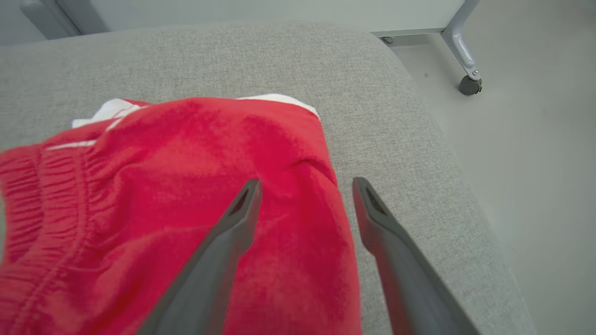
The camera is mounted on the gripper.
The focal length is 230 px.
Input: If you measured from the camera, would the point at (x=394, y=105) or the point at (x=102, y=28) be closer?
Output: When the point at (x=394, y=105) and the point at (x=102, y=28) are compared by distance to the camera, the closer is the point at (x=394, y=105).
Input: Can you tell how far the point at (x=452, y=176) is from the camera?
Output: By my estimate, the point at (x=452, y=176) is 17.6 cm from the camera.
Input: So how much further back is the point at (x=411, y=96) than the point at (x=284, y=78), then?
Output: The point at (x=411, y=96) is farther from the camera than the point at (x=284, y=78) by 3.0 cm.
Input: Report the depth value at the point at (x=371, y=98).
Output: The picture puts the point at (x=371, y=98) at a depth of 18.7 cm.
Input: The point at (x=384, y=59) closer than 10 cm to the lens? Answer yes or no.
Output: no
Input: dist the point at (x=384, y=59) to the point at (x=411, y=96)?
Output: The point at (x=411, y=96) lies at a distance from the point at (x=384, y=59) of about 4.6 cm.
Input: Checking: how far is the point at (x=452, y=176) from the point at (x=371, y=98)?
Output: The direct distance between the point at (x=452, y=176) and the point at (x=371, y=98) works out to 8.8 cm.
